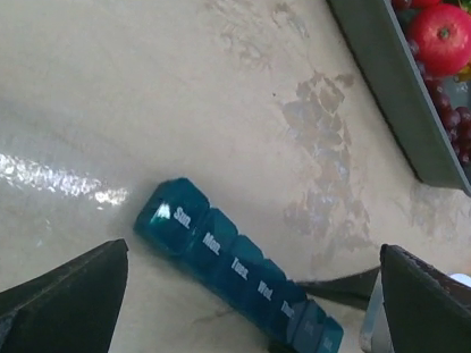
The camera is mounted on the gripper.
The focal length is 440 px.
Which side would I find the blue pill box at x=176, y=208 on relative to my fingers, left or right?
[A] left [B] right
[A]
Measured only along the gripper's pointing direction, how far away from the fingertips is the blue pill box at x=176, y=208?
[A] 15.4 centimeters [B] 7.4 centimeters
[B]
